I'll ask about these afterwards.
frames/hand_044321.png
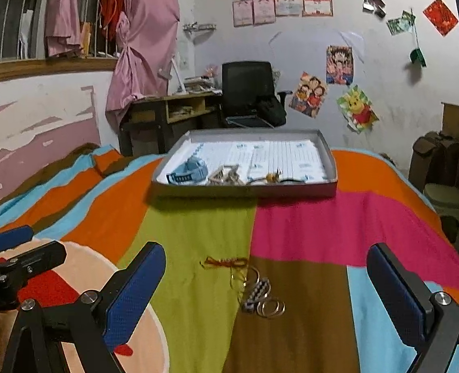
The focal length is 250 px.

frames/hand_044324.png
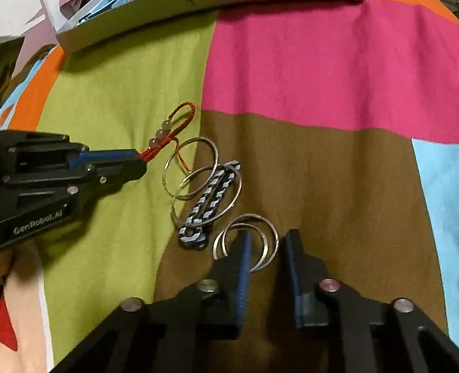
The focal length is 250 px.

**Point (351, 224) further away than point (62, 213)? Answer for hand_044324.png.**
No

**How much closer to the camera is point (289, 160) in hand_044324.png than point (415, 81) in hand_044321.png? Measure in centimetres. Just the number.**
153.6

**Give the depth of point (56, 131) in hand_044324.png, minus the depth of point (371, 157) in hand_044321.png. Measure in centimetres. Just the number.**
-32.1

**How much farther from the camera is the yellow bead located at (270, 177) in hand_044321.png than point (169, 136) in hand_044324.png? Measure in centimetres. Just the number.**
27.5

